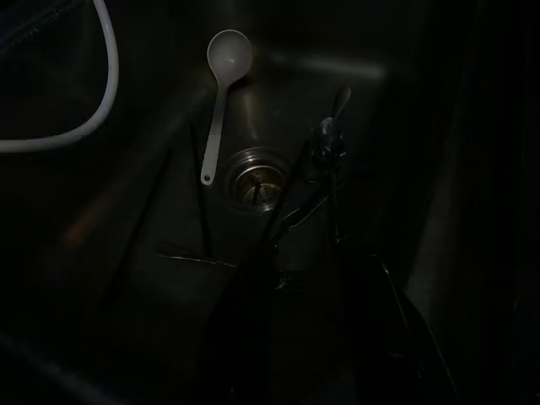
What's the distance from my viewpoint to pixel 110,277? About 36.1 cm.
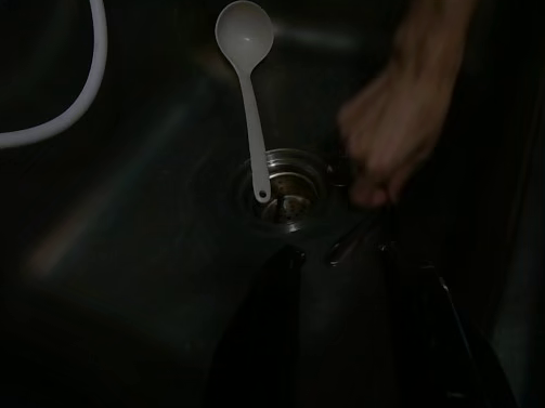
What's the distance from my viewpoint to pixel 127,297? About 37.1 cm.
